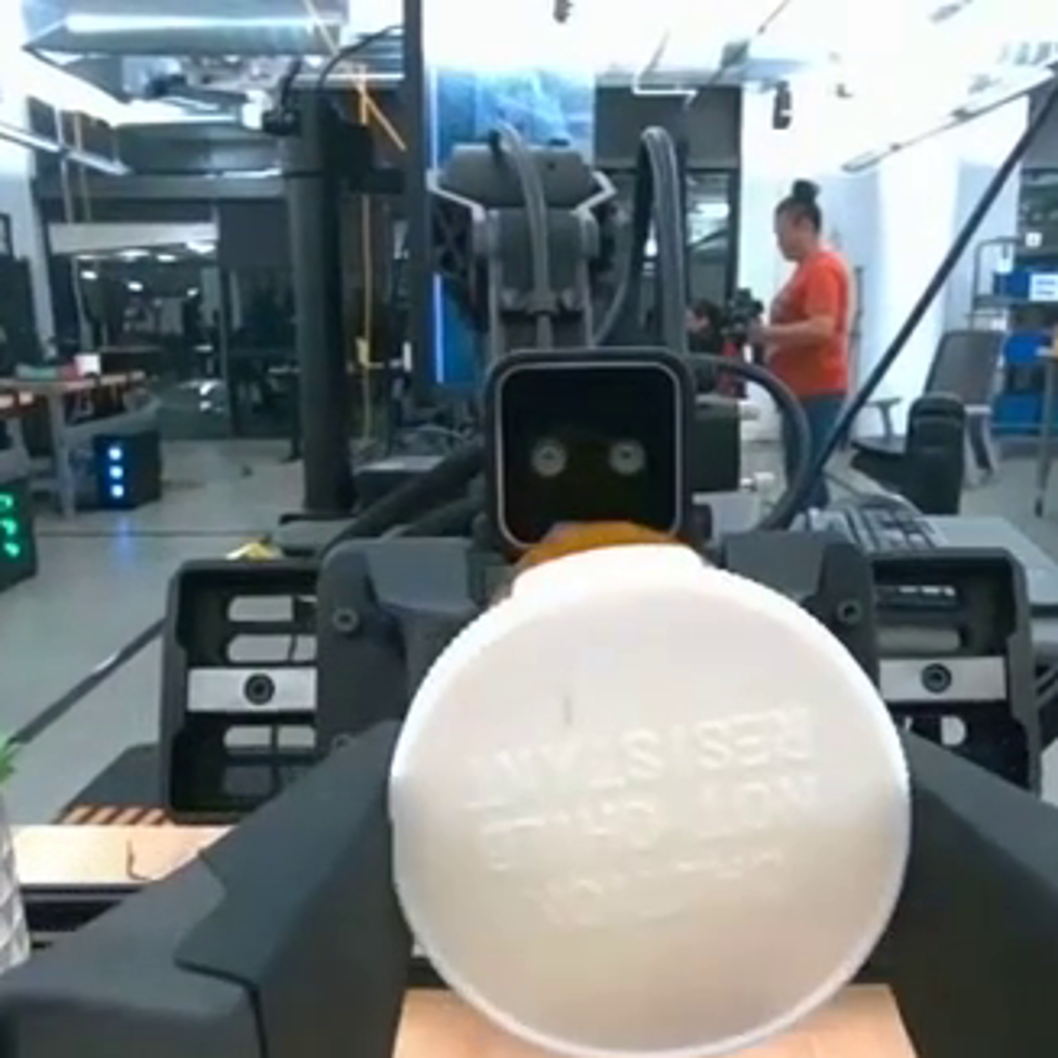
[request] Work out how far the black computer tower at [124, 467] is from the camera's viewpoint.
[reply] 563.6 centimetres.
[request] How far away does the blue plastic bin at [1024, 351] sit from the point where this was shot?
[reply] 551.4 centimetres.
